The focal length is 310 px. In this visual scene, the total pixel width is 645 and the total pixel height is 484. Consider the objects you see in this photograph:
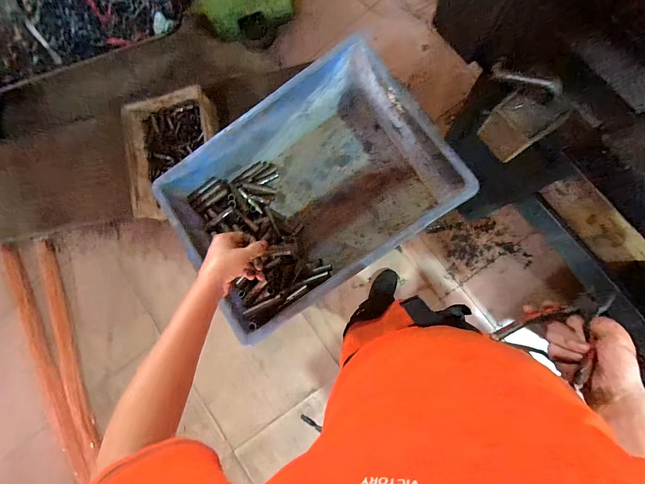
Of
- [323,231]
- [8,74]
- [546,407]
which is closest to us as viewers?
[546,407]

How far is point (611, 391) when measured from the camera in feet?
1.144

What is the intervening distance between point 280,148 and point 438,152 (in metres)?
0.362

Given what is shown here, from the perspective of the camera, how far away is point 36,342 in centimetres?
165.0

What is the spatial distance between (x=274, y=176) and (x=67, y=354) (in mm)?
1627

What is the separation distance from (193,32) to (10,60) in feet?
2.763

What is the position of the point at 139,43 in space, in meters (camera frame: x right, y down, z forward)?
(-0.734, -0.796, 1.228)

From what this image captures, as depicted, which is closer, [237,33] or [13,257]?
[237,33]

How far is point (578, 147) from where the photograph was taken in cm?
60.5

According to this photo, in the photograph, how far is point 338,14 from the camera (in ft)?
4.746

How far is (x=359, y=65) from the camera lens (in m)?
0.582

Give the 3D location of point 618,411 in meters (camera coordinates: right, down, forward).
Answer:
(0.329, 0.189, 0.340)

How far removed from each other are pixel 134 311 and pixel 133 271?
0.209 metres

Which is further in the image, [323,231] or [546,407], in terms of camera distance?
[323,231]

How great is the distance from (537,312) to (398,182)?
14.14 inches

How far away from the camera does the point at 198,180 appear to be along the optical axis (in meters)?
0.616

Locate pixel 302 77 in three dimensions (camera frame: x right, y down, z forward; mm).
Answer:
(-36, -297, 554)

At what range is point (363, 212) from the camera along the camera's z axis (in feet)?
2.249

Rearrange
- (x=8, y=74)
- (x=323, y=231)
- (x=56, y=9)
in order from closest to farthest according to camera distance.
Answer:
1. (x=323, y=231)
2. (x=56, y=9)
3. (x=8, y=74)

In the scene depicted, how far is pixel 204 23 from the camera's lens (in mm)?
1340

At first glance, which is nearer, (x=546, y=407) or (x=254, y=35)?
(x=546, y=407)

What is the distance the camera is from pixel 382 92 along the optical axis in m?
0.566

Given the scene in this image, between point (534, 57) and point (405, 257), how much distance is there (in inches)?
35.05
